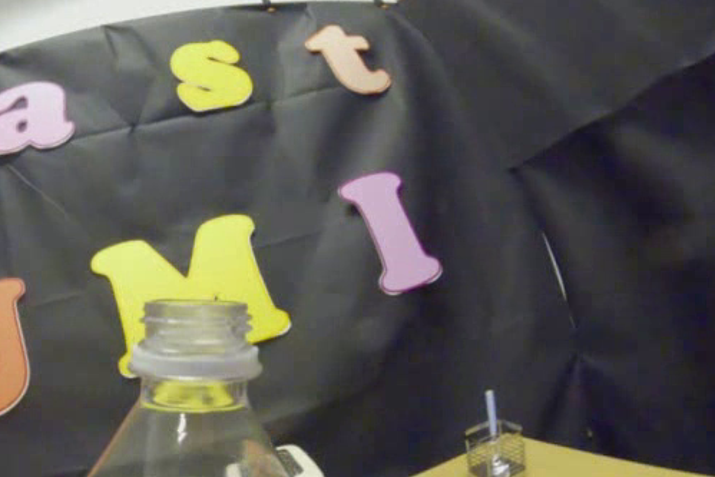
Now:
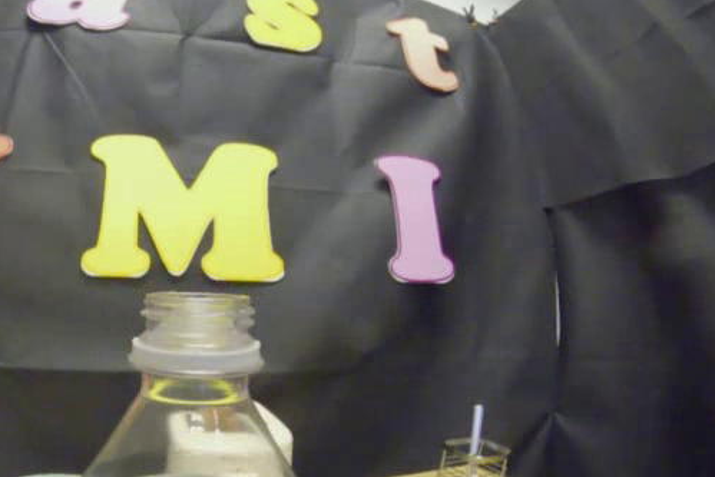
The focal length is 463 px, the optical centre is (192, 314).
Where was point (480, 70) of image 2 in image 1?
[406, 53]
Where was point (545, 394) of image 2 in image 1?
[565, 343]
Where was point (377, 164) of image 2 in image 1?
[341, 192]
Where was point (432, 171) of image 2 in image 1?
[392, 180]
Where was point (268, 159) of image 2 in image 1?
[245, 223]
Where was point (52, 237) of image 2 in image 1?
[88, 354]
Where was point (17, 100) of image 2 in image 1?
[11, 239]
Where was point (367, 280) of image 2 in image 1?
[364, 302]
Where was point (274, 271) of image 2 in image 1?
[281, 324]
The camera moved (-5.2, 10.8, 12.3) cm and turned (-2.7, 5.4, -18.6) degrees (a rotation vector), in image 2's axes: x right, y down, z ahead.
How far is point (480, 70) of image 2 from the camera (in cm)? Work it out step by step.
In image 1: (406, 53)
Lens distortion: too large to triangulate
Depth: about 92.0 cm
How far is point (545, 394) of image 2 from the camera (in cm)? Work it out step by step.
In image 1: (565, 343)
Lens distortion: too large to triangulate
Depth: about 85.9 cm
